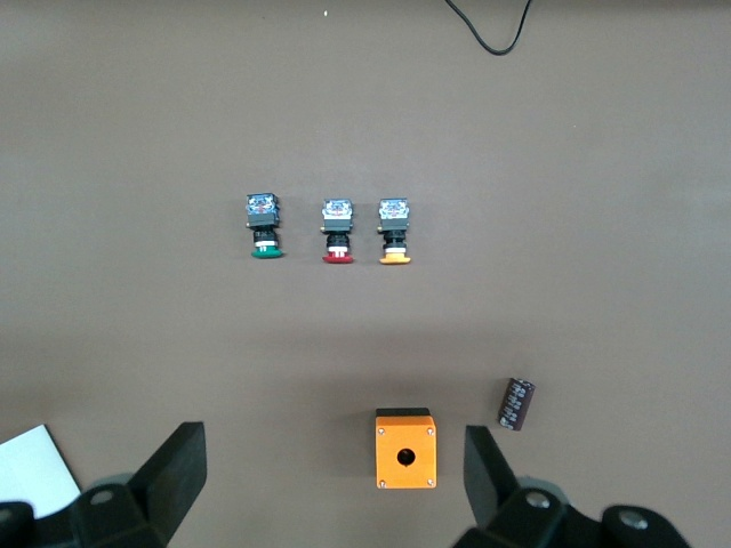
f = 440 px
The surface at [596, 217] and the surface at [523, 467] are 0.35 metres apart.
The surface at [102, 235] has a depth from the camera of 0.58 metres.
Looking through the camera, the surface at [596, 217] is about 0.57 metres away.
The estimated distance from the surface at [528, 17] to the surface at [102, 235] is 0.63 metres.
A string stretched from the surface at [340, 416] to the surface at [118, 39] would measure 0.58 metres.
The distance from the camera to the surface at [528, 17] comes out to 0.56 metres.
The range from the camera to the surface at [266, 353] is 0.59 metres.
